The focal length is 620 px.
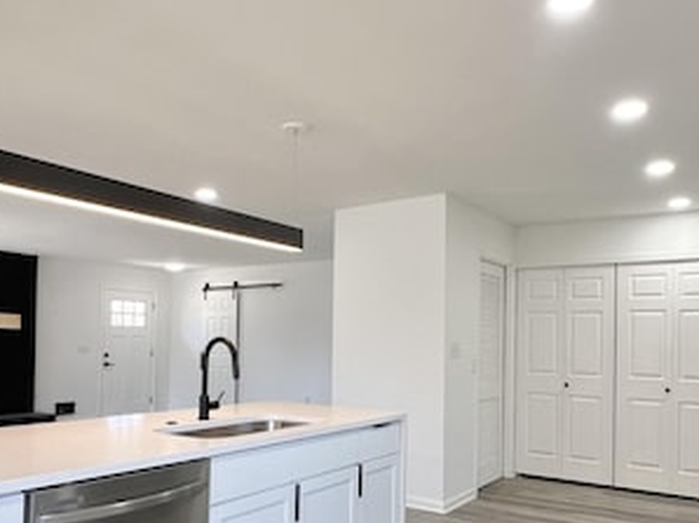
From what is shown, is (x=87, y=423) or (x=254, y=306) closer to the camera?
(x=87, y=423)

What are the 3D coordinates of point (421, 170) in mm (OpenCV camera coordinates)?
(481, -572, 4234)

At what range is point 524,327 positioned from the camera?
5.98m

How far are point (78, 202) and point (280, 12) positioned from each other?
3.33ft

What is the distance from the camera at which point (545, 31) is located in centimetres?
238

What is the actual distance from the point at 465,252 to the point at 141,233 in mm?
3625

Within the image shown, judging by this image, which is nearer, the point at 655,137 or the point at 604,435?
the point at 655,137

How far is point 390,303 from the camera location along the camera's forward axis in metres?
5.03

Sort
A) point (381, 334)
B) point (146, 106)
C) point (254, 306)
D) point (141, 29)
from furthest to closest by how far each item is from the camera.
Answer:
point (254, 306), point (381, 334), point (146, 106), point (141, 29)

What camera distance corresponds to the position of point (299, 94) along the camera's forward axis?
120 inches

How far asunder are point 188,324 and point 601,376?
676 centimetres

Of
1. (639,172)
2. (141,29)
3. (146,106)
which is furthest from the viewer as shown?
(639,172)

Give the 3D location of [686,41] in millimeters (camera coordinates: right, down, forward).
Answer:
(1264, -803, 2435)

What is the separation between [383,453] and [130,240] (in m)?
5.15

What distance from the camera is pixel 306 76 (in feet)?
9.32

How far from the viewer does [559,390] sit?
5.73 metres

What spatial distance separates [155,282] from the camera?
1026 centimetres

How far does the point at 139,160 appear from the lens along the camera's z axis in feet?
13.8

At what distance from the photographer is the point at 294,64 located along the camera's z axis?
2.72 m

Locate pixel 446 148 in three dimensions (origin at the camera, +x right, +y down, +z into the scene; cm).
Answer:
(58, -63, 378)

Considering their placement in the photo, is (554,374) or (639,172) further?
(554,374)

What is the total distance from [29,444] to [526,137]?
286 centimetres

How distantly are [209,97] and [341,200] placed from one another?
2146 mm
